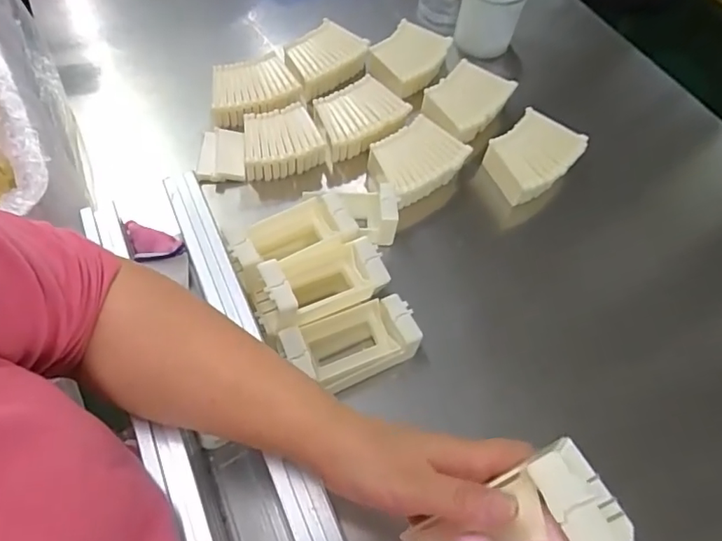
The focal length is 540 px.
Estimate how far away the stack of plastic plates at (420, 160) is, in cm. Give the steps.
Edges: (377, 182), (452, 135)
True size ≈ 10.5 cm
Size in the image = √((452 − 377)² + (182 − 135)²) = 89 px
Depth = focal length × true size ÷ size in the image = 540 × 10.5 ÷ 89 = 63.7 cm
